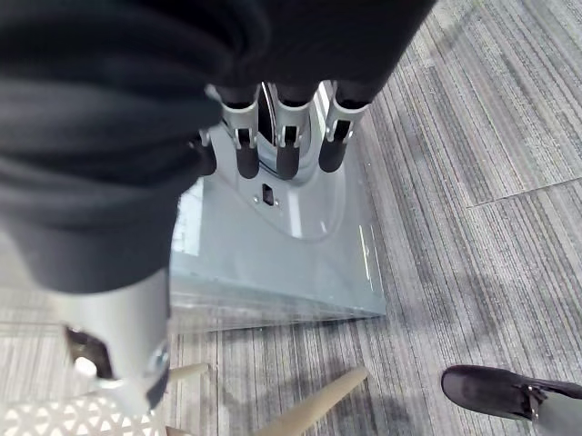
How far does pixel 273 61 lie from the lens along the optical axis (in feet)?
0.21

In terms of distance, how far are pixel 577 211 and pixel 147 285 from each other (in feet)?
2.07

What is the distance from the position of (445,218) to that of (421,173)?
0.333ft

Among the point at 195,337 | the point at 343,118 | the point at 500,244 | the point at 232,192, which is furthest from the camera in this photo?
the point at 195,337

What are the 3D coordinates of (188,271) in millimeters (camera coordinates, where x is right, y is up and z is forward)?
(-46, -17, 136)

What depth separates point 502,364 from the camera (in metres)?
0.44

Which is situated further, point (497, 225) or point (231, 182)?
point (497, 225)

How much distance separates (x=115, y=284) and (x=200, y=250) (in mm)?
85

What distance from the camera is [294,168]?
16.2 centimetres

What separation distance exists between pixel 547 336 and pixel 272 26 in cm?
57.4

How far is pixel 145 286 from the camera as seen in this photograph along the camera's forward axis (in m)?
0.07

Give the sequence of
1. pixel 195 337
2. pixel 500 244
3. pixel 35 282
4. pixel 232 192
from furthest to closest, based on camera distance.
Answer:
pixel 195 337, pixel 500 244, pixel 232 192, pixel 35 282

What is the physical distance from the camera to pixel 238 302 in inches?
8.02

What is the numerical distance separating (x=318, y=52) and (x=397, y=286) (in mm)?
516

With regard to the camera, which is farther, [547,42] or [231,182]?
[547,42]

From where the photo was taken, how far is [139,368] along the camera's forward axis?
7.7 cm

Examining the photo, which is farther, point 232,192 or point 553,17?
point 553,17

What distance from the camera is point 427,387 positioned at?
467 mm

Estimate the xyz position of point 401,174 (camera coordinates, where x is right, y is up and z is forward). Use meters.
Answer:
(0.238, 0.122, 0.579)

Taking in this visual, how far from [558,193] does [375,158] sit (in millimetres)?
312

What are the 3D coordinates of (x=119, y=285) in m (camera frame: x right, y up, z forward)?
(-0.036, -0.011, 0.062)

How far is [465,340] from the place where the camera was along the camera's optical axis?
1.517 ft

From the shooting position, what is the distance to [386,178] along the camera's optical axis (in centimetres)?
59.0
